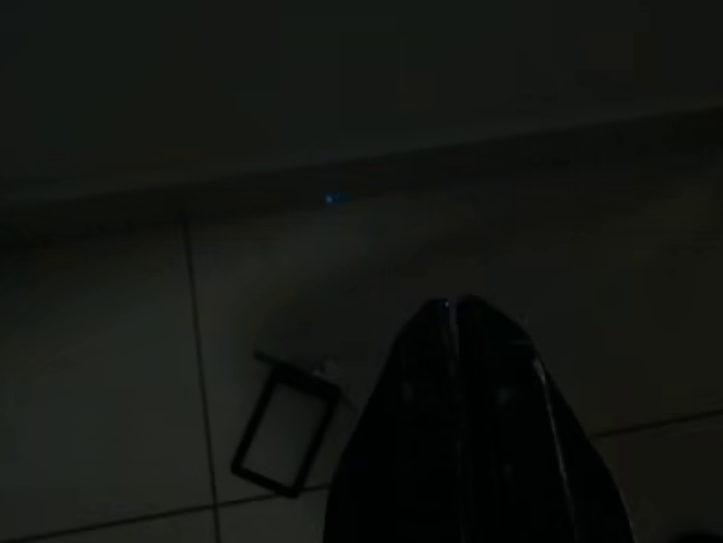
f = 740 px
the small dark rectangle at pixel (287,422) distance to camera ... 68.7cm.
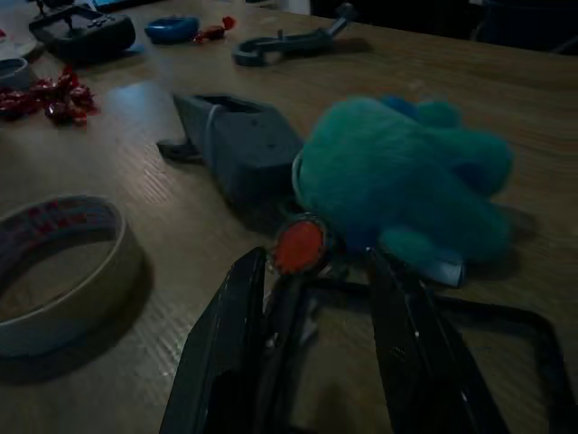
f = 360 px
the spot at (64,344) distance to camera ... 16.6cm.
